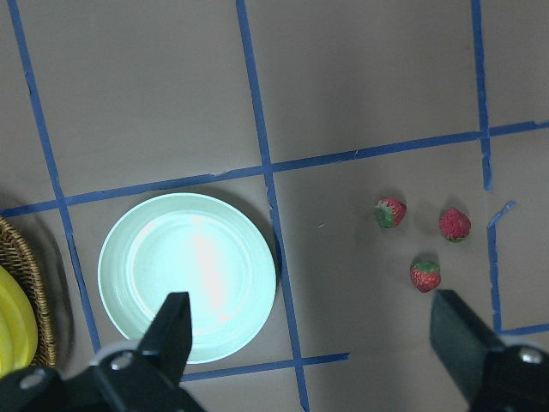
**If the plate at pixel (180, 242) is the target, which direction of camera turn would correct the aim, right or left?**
Left

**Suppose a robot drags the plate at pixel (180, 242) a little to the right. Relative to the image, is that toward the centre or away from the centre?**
Toward the centre

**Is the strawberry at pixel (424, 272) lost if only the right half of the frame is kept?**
No

